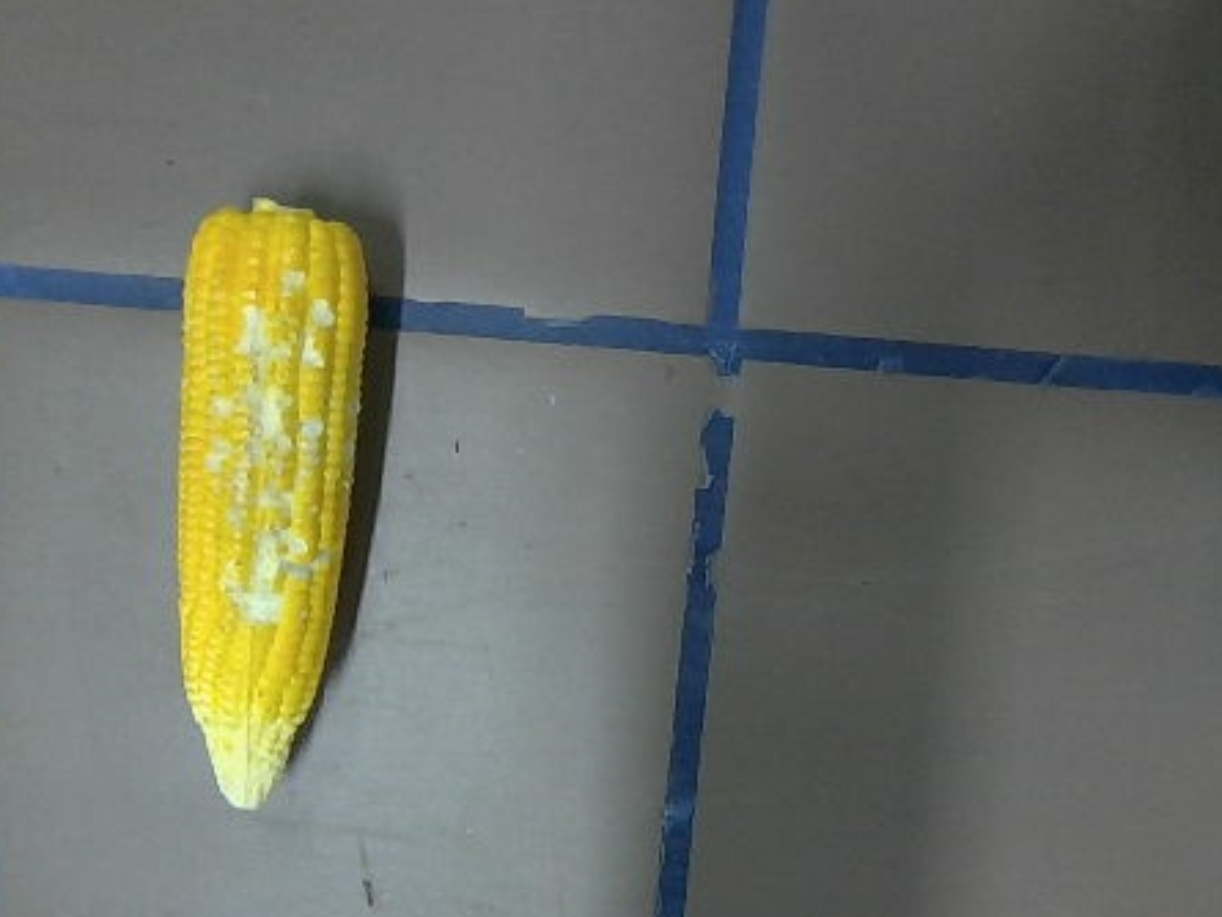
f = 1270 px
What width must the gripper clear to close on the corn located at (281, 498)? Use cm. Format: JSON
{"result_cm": 4.9}
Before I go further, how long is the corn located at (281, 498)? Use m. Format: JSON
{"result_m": 0.182}
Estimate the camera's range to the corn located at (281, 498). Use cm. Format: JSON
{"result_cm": 36.0}
